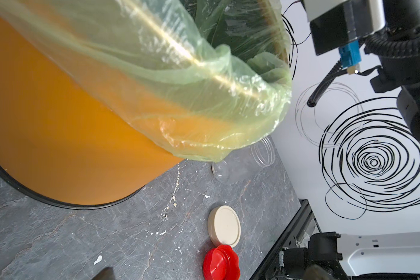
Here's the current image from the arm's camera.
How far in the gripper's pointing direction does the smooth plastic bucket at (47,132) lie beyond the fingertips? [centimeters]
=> 7.0cm.
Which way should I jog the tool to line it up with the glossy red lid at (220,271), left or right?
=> Right.
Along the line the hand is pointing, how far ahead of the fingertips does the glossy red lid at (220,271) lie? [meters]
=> 0.189m.
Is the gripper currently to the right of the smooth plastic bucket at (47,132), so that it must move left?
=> Yes.
